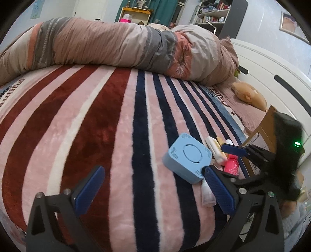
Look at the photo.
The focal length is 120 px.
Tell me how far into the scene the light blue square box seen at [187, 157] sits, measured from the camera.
around 19.3 centimetres

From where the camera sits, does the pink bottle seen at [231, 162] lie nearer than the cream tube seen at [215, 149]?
yes

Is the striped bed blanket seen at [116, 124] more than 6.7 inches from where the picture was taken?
yes

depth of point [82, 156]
around 15.9 centimetres

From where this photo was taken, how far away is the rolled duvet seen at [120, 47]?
around 39.1 centimetres

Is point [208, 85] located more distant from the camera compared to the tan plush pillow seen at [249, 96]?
yes

